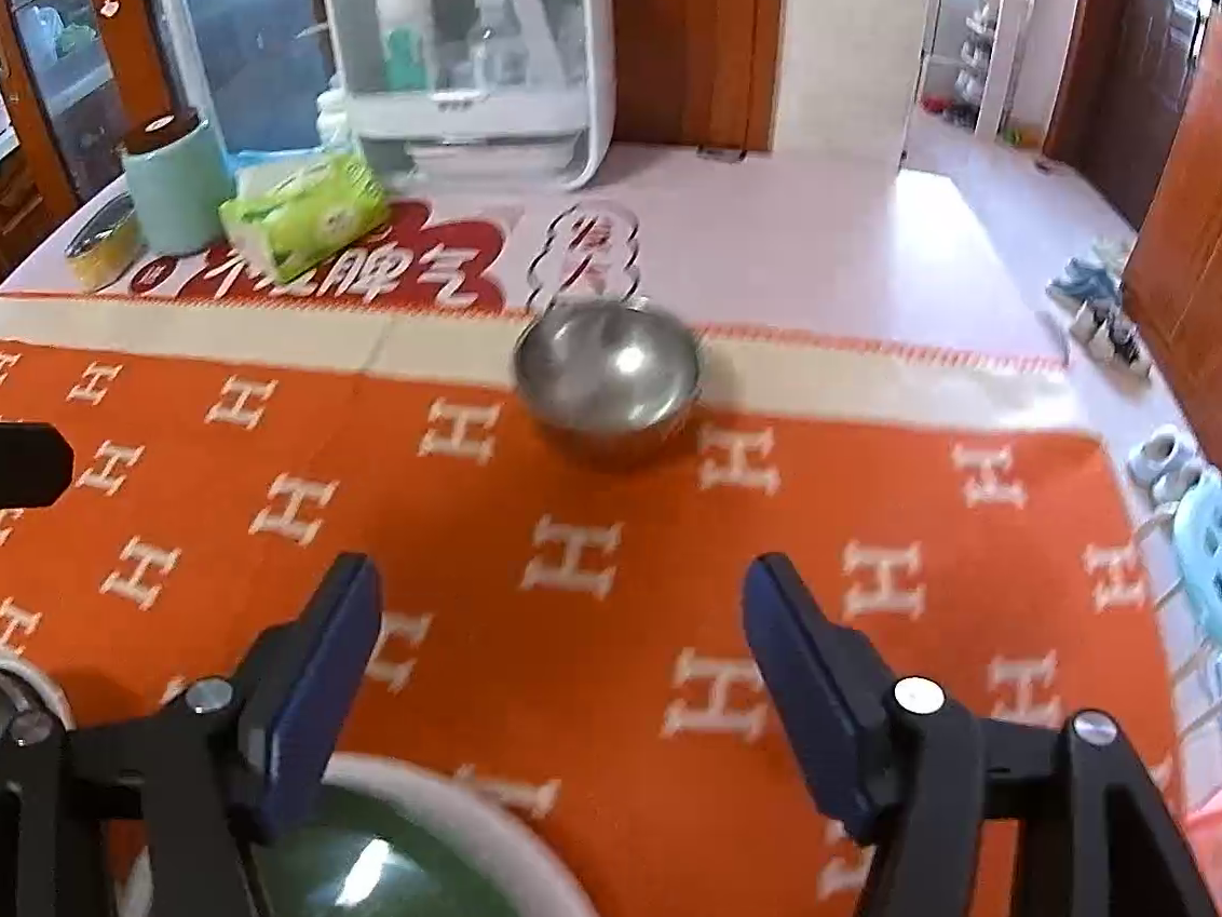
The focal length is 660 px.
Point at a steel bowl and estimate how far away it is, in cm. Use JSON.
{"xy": [610, 373], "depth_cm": 39.2}
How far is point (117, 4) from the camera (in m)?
0.614
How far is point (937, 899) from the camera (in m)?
0.044
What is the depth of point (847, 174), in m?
0.637
